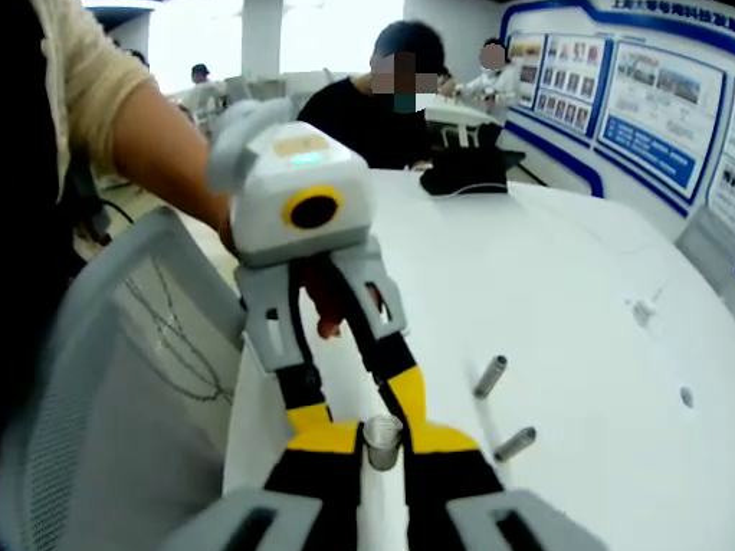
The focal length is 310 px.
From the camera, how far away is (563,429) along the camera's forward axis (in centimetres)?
23.2

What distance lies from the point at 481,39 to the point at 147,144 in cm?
492.2

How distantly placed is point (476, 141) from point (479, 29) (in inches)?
115.43

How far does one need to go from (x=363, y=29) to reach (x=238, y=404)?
182.80 inches

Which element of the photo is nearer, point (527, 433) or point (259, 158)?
point (259, 158)

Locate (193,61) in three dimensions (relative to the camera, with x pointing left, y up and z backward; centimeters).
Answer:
(265.2, 318.0, -310.6)

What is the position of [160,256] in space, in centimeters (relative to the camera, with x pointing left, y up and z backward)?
(20.2, 1.8, -24.5)

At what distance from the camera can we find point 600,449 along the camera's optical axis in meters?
0.205

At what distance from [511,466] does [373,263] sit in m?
0.219

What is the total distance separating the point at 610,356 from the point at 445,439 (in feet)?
1.232

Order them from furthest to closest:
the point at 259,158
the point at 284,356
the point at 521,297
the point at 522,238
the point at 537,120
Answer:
the point at 537,120
the point at 522,238
the point at 521,297
the point at 284,356
the point at 259,158

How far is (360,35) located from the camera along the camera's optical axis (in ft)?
10.745

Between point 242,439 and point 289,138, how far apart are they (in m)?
0.241

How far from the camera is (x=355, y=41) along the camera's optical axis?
10.926 ft

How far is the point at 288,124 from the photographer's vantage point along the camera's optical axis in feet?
0.479

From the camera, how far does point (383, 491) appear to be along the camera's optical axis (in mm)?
198

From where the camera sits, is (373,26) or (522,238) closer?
(522,238)

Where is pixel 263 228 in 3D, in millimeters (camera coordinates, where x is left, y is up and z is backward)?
(49, 22, -135)

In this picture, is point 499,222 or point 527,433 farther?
point 499,222

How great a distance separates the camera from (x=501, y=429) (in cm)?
24.0

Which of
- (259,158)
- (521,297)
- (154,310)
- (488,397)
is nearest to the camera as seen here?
(259,158)

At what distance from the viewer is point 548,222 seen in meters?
0.579

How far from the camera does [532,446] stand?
222 mm
